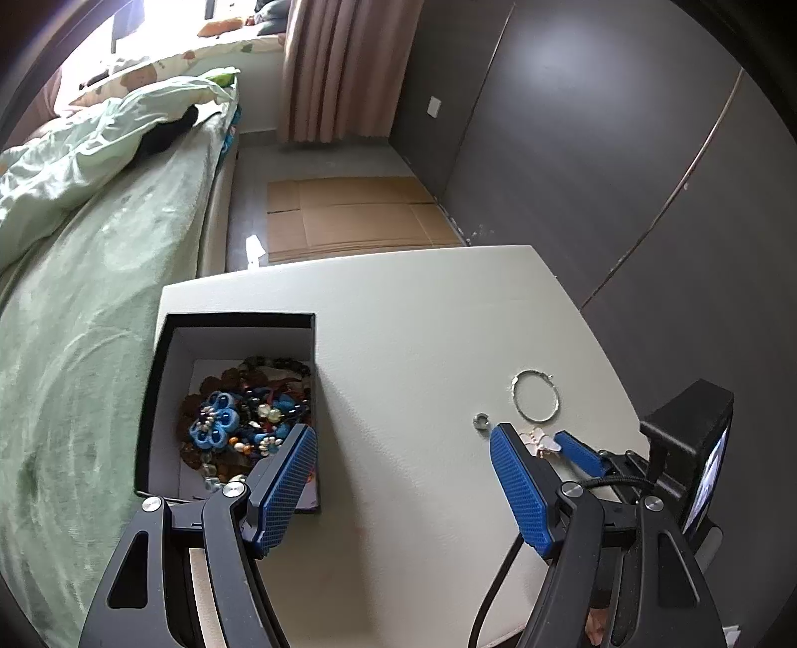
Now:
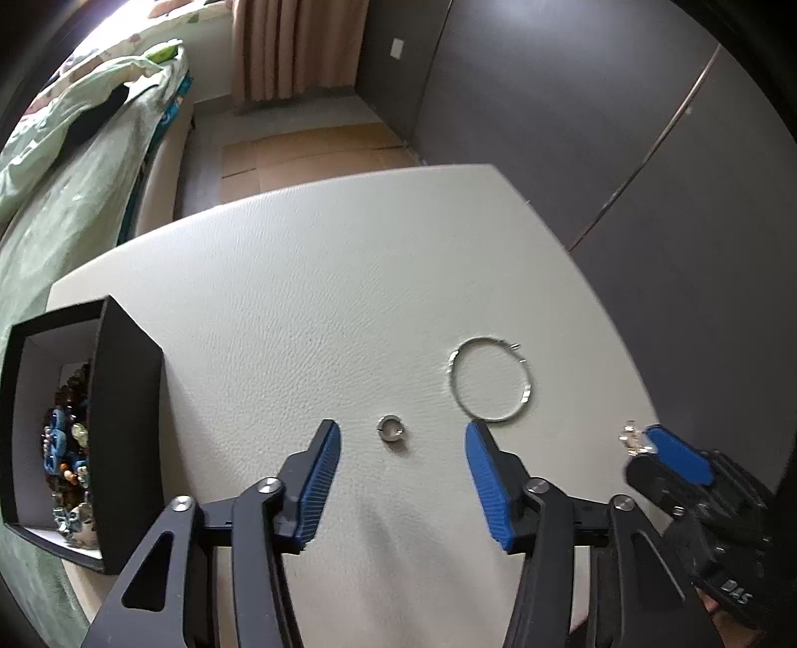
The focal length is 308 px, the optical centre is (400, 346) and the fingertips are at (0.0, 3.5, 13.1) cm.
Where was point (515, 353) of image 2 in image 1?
[550, 381]
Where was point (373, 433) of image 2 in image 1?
[470, 424]
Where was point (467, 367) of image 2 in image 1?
[523, 388]
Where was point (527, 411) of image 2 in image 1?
[558, 417]
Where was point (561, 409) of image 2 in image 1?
[578, 418]
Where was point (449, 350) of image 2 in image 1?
[512, 376]
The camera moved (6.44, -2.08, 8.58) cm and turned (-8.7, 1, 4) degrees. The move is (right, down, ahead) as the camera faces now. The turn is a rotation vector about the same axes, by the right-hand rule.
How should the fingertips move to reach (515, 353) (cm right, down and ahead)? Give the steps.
In image 1: (550, 381)
Lens distortion: too large to triangulate
Depth ~ 17.2 cm
Right of the camera ~ 6.8 cm
Down from the camera ~ 0.4 cm
From the fingertips = (right, down, depth) - fingertips = (6.8, 0.4, 17.2) - (0.0, 3.5, 13.1) = (6.8, -3.1, 4.1) cm
Would closing now pinch that exact spot? no
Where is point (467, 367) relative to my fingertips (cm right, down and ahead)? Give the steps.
In image 1: (523, 388)
Lens distortion: too large to triangulate
Depth ~ 16.3 cm
Right of the camera = (x - centre x) * depth / focal length = (467 - 400) * 16.3 / 308 = 3.5 cm
Down from the camera = (y - centre y) * depth / focal length = (367 - 346) * 16.3 / 308 = 1.1 cm
From the fingertips = (right, down, depth) - fingertips = (3.5, 1.1, 16.3) - (0.0, 3.5, 13.1) = (3.5, -2.4, 3.2) cm
Would closing now pinch that exact spot? no
